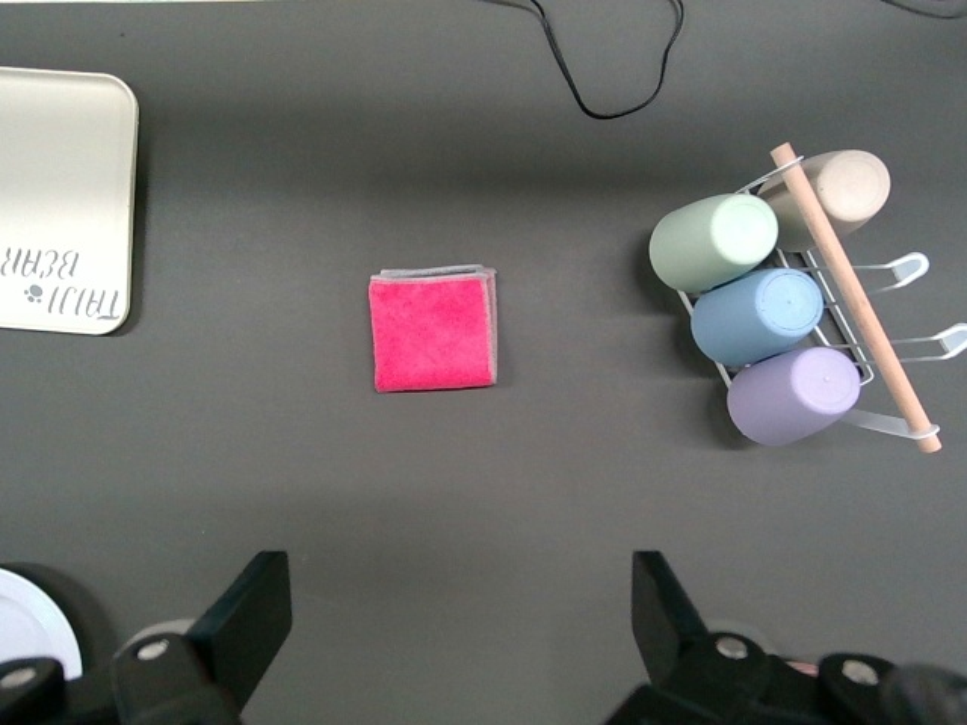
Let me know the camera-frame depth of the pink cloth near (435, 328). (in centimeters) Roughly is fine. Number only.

58

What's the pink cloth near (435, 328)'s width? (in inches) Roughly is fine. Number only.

5

